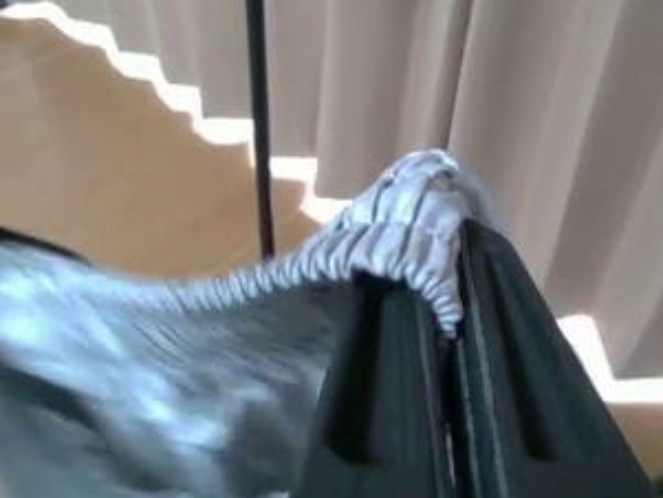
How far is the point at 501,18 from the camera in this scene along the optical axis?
0.867 m

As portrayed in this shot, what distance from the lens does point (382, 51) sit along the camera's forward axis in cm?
104.1

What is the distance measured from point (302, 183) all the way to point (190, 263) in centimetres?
26.0

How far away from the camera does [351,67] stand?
108.6 cm

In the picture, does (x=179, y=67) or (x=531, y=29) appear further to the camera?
(x=179, y=67)

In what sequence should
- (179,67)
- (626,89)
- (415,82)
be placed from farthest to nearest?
(179,67)
(415,82)
(626,89)

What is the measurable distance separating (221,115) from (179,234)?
0.890 ft

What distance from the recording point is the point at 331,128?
3.925 ft

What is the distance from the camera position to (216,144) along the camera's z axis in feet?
4.674

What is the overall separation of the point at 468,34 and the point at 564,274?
0.391 metres

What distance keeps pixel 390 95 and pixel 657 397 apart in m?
0.608

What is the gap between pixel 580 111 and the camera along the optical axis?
0.874 metres

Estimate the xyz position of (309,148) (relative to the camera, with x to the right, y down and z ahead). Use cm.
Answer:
(-3.7, -18.0, 132.5)

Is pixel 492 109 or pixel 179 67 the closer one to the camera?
pixel 492 109

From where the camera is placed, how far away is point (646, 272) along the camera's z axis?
3.270 ft

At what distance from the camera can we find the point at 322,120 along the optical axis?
1207 millimetres

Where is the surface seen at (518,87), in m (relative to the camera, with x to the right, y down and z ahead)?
(0.246, -0.210, 0.932)

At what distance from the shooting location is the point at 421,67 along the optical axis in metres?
1.025

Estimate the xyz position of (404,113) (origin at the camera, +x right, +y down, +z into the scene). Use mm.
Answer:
(114, -206, 1107)

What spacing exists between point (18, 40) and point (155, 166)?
21.27 inches

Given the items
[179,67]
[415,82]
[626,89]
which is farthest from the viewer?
[179,67]

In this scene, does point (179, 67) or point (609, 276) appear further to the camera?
point (179, 67)

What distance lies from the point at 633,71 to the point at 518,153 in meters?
0.232
